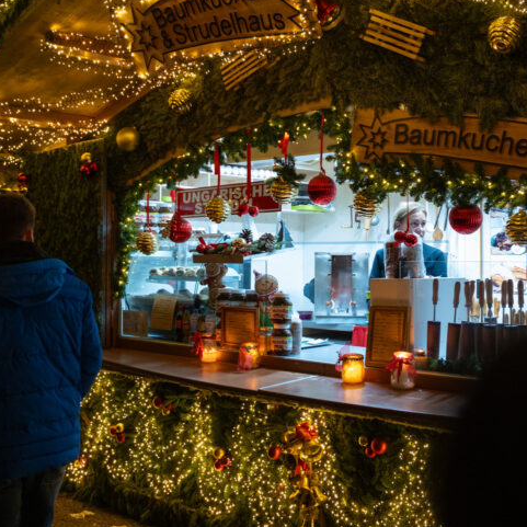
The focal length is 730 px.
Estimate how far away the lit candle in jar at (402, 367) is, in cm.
426.2
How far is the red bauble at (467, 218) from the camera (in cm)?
422.3
